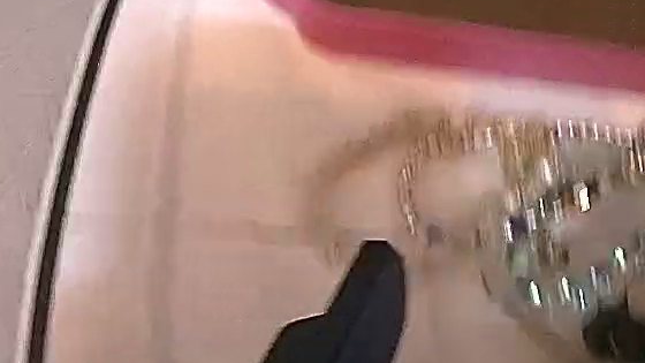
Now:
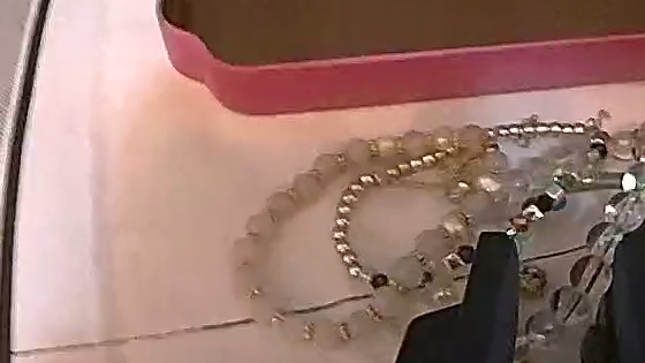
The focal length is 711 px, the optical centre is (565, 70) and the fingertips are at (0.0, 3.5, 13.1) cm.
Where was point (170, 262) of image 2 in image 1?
[236, 173]
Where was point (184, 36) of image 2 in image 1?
out of view
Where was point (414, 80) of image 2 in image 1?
[483, 54]
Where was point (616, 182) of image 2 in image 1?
out of view
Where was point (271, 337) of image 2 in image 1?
[323, 262]
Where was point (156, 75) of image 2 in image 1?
out of view
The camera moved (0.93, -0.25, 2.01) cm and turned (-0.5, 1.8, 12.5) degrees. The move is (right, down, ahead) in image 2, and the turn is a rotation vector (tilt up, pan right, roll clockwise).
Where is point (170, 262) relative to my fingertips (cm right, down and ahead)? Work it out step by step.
In image 1: (236, 173)
Lens distortion: too large to triangulate
Estimated depth ≈ 13.6 cm
Right of the camera ≈ -8.8 cm
Down from the camera ≈ 4.3 cm
Offset = (right, down, depth) − fingertips = (-8.8, 4.3, 13.6) − (0.0, 3.5, 13.1) = (-8.8, 0.8, 0.5) cm
Between the fingers? no
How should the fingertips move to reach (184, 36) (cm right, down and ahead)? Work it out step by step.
In image 1: out of view, so can't triangulate
Estimated depth ≈ 16.1 cm
Right of the camera ≈ -9.6 cm
Down from the camera ≈ -0.9 cm
Offset = (right, down, depth) − fingertips = (-9.6, -0.9, 16.1) − (0.0, 3.5, 13.1) = (-9.6, -4.4, 3.0) cm
Between the fingers? no
